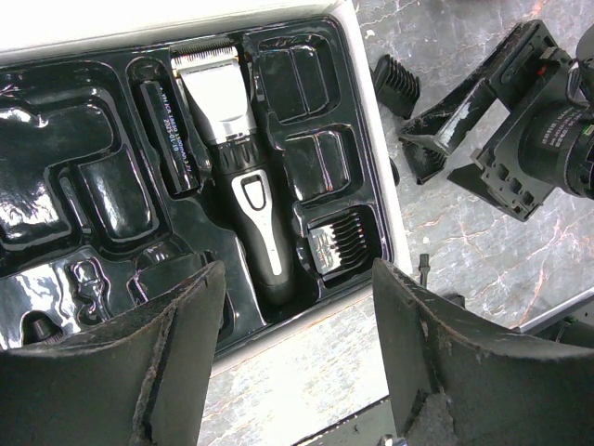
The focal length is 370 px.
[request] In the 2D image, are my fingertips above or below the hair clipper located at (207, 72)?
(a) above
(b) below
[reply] b
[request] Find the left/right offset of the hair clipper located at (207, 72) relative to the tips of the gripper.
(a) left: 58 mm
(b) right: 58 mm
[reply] a
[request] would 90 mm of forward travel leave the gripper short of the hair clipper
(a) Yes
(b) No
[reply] a
